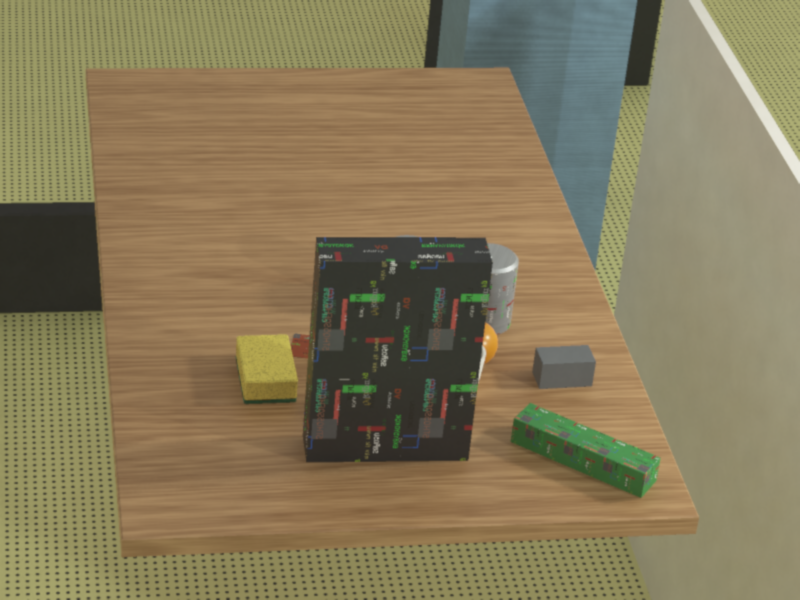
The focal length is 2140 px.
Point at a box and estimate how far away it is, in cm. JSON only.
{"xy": [395, 348], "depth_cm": 259.0}
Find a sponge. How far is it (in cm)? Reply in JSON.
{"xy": [266, 369], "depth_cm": 276.9}
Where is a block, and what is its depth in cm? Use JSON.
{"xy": [563, 366], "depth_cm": 283.0}
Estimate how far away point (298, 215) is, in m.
3.164
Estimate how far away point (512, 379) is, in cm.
285.8
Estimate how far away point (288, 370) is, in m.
2.771
